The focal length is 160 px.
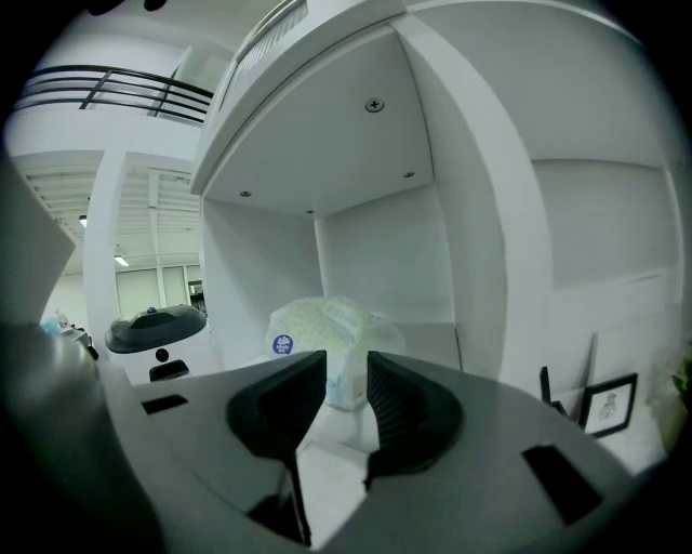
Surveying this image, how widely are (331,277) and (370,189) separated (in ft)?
0.637

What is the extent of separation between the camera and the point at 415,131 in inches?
4.63

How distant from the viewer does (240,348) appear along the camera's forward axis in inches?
7.53

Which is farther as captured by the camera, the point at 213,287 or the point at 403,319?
the point at 403,319

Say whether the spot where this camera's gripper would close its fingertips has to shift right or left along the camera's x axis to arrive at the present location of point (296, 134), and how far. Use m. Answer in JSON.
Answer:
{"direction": "left", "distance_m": 0.037}

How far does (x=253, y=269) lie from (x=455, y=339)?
29.7 cm

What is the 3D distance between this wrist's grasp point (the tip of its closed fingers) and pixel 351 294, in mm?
227

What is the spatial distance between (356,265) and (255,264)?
18.1 centimetres

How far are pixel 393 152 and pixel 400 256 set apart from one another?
0.537 feet

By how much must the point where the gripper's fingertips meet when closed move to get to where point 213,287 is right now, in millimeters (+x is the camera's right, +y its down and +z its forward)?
(-163, -37, 67)

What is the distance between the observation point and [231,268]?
0.196m

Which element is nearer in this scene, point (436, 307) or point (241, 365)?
point (241, 365)

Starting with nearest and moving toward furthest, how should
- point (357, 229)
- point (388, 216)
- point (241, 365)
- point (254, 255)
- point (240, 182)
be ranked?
point (240, 182) → point (241, 365) → point (254, 255) → point (388, 216) → point (357, 229)

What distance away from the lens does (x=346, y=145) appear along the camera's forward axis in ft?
0.451

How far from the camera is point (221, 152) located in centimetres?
11.9

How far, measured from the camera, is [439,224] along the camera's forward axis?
0.753ft

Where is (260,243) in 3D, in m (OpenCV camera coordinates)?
(-0.137, -0.048, 0.237)

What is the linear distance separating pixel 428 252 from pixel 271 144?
0.822ft

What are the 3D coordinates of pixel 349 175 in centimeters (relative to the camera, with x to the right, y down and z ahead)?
(0.3, -13.0, 19.6)

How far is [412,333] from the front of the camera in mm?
231

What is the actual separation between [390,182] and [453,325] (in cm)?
23.9

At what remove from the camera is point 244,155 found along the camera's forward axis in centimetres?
12.1

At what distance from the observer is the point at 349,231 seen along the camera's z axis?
0.318 metres

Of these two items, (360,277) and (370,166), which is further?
(360,277)

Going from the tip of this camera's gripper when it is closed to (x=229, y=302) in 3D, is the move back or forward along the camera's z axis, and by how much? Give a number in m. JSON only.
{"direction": "forward", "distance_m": 0.083}

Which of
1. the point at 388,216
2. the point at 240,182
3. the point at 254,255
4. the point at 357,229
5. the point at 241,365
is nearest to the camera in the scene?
the point at 240,182

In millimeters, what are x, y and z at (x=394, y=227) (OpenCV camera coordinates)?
(81, -81, 271)
